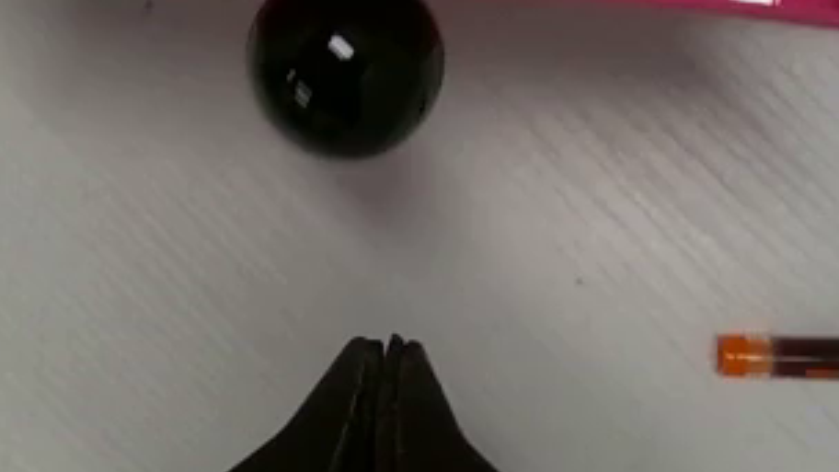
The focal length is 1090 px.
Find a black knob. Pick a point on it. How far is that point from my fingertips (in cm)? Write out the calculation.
Where the fingertips would meet: pixel (385, 365), depth ~ 14.9 cm
Black knob: pixel (340, 51), depth ~ 15.7 cm
Ahead = object depth - fingertip depth = 15.7 - 14.9 = 0.8 cm
Right of the fingertips ~ -0.7 cm
Down from the fingertips ~ -4.5 cm
Straight-line distance = sqrt(ahead**2 + right**2 + down**2) = sqrt(0.8**2 + (-0.7)**2 + (-4.5)**2) = 4.6 cm
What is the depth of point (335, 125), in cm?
16.2
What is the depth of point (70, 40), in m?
0.252
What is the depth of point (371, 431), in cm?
10.8
